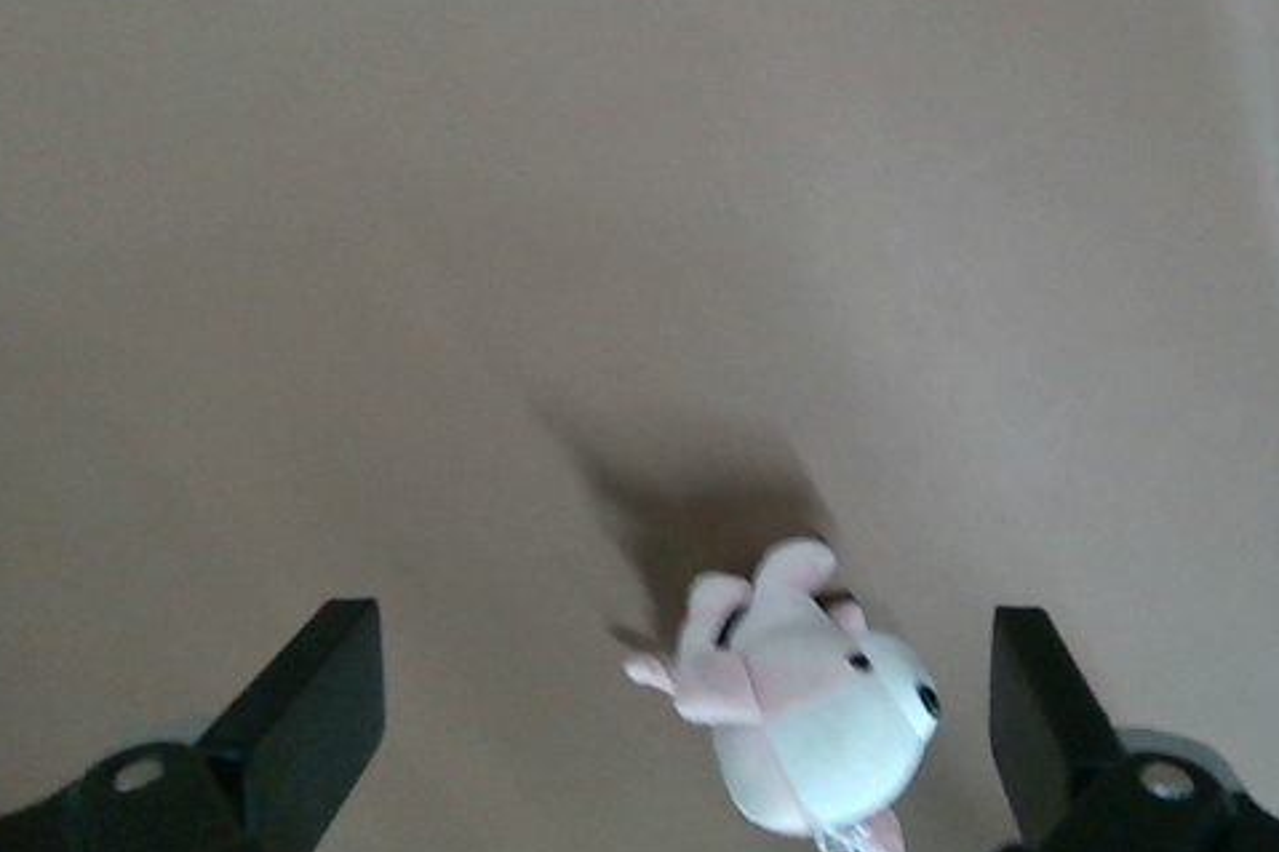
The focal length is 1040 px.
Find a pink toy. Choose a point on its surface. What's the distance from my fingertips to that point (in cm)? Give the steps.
Where the fingertips would meet: pixel (688, 669), depth ≈ 16.4 cm
Pink toy: pixel (818, 706), depth ≈ 50.1 cm
Forward = object depth - fingertip depth = 50.1 - 16.4 = 33.7 cm
Right of the fingertips ≈ 4.2 cm
Down from the fingertips ≈ 14.6 cm
Distance = √(forward² + right² + down²) = √(33.7² + 4.2² + 14.6²) = 37.0 cm
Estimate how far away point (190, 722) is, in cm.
61.6
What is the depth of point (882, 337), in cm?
57.5
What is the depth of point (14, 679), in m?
0.59
